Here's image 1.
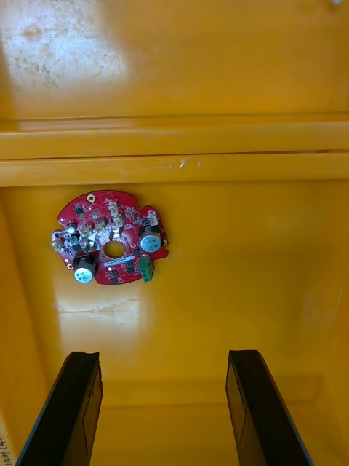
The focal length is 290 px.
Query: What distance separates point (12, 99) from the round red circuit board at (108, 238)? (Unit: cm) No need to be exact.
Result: 13
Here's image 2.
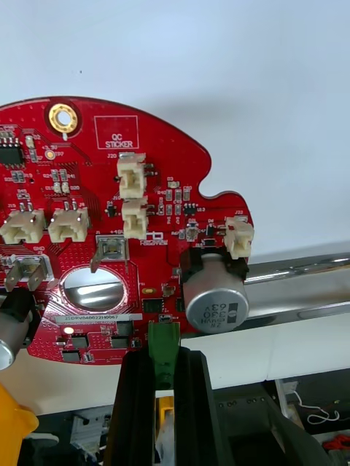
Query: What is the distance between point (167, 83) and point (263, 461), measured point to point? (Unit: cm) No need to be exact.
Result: 56
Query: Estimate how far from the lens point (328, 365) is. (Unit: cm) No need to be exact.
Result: 28
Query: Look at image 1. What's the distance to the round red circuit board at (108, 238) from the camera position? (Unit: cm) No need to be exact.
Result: 23
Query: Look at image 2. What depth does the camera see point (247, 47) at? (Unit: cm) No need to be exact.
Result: 12
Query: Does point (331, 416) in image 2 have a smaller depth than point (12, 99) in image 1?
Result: No.
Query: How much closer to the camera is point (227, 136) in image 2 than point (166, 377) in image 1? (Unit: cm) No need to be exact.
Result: 17
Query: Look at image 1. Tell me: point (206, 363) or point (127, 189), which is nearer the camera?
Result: point (127, 189)
